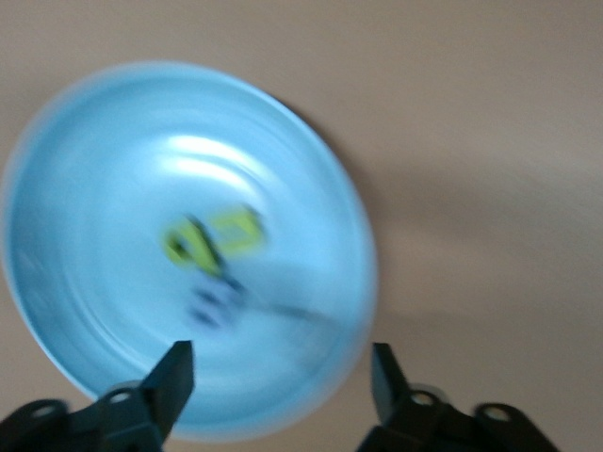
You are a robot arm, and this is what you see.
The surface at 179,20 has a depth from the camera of 18.4 cm.
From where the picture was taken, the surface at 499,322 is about 19.8 cm away.
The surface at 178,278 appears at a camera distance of 20.9 cm.
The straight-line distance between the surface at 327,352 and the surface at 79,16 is 22.0 cm.
